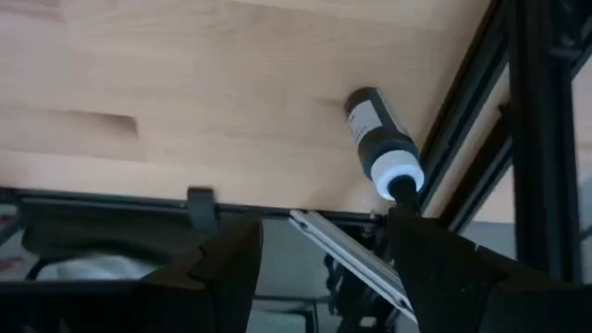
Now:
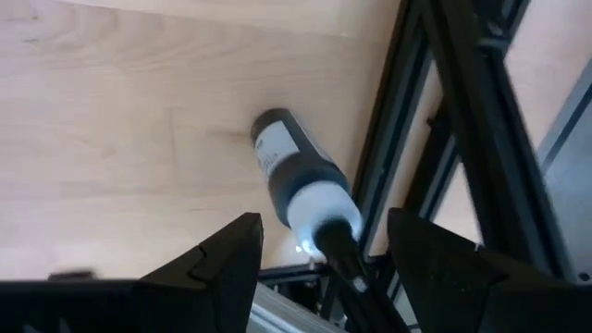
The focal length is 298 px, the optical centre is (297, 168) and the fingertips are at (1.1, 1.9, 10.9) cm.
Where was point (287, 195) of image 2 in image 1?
[371, 158]
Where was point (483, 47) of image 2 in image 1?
[551, 56]
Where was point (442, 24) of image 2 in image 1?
[522, 30]
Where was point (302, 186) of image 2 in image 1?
[383, 152]
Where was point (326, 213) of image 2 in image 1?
[398, 172]
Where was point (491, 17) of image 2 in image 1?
[566, 28]
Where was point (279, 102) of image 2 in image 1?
[371, 81]
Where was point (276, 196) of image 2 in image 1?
[363, 157]
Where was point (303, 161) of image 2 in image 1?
[385, 134]
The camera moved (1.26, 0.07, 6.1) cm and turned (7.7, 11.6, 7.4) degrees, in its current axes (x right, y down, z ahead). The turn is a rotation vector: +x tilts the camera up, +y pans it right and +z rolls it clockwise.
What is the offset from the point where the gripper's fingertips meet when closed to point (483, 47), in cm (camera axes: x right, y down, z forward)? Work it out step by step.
In image 1: (551, 56)
Lens distortion: small
Without the rotation = (551, 56) rotated by (-7.7, -11.6, -7.4) degrees = (443, 88)
Parallax in y = 88 − 47 = 41 px
Pixels from centre = 88 − 168 = -80 px
Depth = (focal length × move down − pixels from centre × move ahead) / parallax = (298 × 0.07 − (-80) × 6.1) / 41 = (20.86 − (-488)) / 41 = 508.86 / 41 = 12.4 cm
Right of the camera = (x − centre x) × depth / focal length = (483 − 297) × 12.4 / 298 = 7.7 cm
Down from the camera = (y − centre y) × depth / focal length = (47 − 168) × 12.4 / 298 = -5.0 cm
Offset = (right, down, depth) − fingertips = (7.7, -5.0, 12.4) − (1.1, 1.9, 10.9) = (6.6, -6.9, 1.5) cm
Would the fingertips close on that exact spot? no
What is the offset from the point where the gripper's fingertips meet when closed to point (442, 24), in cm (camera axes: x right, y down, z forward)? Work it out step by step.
In image 1: (522, 30)
Lens distortion: small
Without the rotation = (522, 30) rotated by (-7.7, -11.6, -7.4) degrees = (417, 68)
Parallax in y = 68 − 24 = 44 px
Pixels from centre = 68 − 168 = -100 px
Depth = (focal length × move down − pixels from centre × move ahead) / parallax = (298 × 0.07 − (-100) × 6.1) / 44 = (20.86 − (-610)) / 44 = 630.86 / 44 = 14.3 cm
Right of the camera = (x − centre x) × depth / focal length = (442 − 297) × 14.3 / 298 = 7.0 cm
Down from the camera = (y − centre y) × depth / focal length = (24 − 168) × 14.3 / 298 = -6.9 cm
Offset = (right, down, depth) − fingertips = (7.0, -6.9, 14.3) − (1.1, 1.9, 10.9) = (5.9, -8.8, 3.4) cm
Would the fingertips close on that exact spot? no
